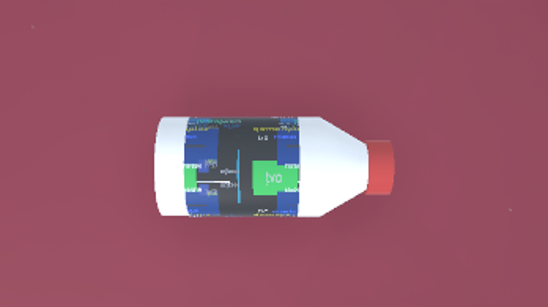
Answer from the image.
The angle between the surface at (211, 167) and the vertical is 88°.
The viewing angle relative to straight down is 2°.
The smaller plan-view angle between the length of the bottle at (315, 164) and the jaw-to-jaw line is 0°.
